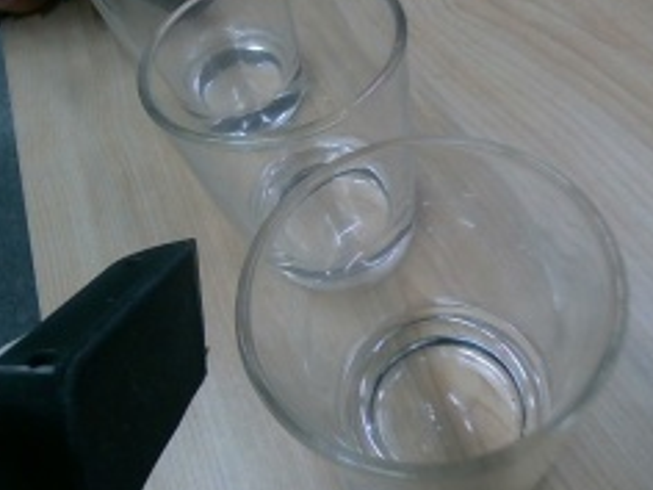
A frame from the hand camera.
Q1. Of the two, the spot at pixel (330,161) and the spot at pixel (449,436), which is closest to the camera?
A1. spot at pixel (330,161)

Q2. Please report how much more distance separates the camera from the spot at pixel (231,433) than from the spot at pixel (474,483). I need it in m. Number only.
A2. 0.089

Q3. Taking depth into account, what's the distance between the spot at pixel (269,173) and the spot at pixel (264,12), in m? Number only.
A3. 0.074

Q4. please estimate depth for the spot at pixel (264,12)
I need it in m. Number only.
A4. 0.198

